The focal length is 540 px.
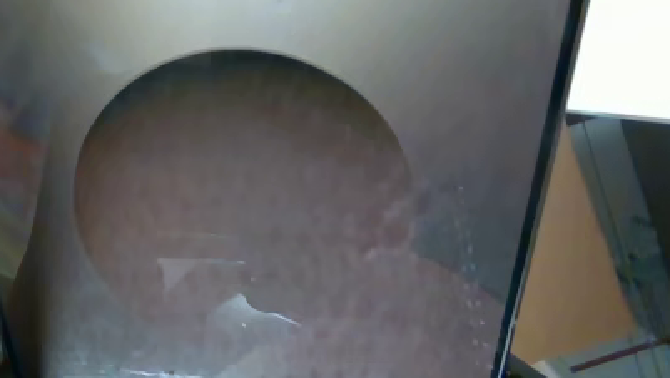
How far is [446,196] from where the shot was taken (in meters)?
0.075

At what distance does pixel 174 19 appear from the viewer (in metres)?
0.063

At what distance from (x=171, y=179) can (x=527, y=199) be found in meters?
0.048

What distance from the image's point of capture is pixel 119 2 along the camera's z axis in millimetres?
61

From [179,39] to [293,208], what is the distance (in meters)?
0.026

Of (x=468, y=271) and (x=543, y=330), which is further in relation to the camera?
(x=543, y=330)

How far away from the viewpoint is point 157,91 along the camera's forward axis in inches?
2.60

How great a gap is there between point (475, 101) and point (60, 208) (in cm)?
5.6

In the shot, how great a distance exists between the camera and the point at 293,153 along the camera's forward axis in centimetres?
7.1

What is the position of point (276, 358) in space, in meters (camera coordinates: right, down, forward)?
(-0.009, 0.026, 0.083)

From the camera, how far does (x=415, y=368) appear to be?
85 mm

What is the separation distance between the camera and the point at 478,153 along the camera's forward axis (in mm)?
73

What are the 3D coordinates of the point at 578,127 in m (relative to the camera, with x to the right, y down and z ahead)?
(0.430, -0.109, 1.024)

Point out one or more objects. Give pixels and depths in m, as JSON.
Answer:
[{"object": "phone", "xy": [249, 218], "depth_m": 0.074}]

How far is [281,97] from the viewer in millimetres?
68

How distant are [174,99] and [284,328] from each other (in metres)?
0.037

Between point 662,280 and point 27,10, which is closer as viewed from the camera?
point 27,10
